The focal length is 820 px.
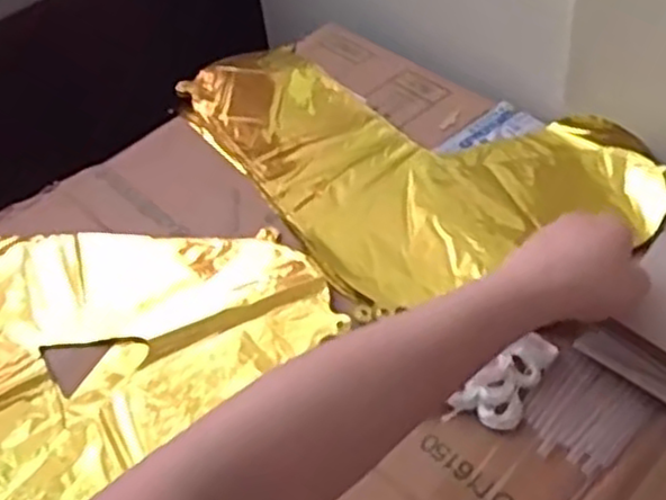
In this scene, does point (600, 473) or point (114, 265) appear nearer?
point (600, 473)

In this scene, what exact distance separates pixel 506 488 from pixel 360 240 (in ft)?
0.71

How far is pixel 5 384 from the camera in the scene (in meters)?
0.55

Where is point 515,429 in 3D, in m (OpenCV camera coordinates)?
(0.111, 0.109, 0.495)

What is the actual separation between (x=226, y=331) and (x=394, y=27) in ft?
2.73

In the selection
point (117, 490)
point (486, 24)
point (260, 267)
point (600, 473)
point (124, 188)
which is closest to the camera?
point (117, 490)

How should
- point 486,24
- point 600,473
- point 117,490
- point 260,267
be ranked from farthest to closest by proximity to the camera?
point 486,24 > point 260,267 > point 600,473 > point 117,490

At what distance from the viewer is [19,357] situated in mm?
563

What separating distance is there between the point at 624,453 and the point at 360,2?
88.9 cm

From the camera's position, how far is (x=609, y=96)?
0.65 m

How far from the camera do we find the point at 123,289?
0.60 m

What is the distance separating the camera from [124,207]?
659 mm

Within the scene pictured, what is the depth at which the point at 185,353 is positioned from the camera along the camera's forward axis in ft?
1.80

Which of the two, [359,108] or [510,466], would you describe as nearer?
[510,466]

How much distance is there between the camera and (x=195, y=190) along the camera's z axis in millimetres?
652

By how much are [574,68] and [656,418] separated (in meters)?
0.28

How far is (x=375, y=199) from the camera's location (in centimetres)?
63.9

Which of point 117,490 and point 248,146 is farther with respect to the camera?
point 248,146

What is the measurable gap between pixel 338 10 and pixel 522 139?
23.52 inches

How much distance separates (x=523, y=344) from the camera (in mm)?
521

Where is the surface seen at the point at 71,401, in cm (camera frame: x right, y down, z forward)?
(-17.3, 10.0, 53.9)

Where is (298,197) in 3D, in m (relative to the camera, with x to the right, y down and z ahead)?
(-0.027, -0.042, 0.649)

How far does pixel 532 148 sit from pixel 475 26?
0.71m
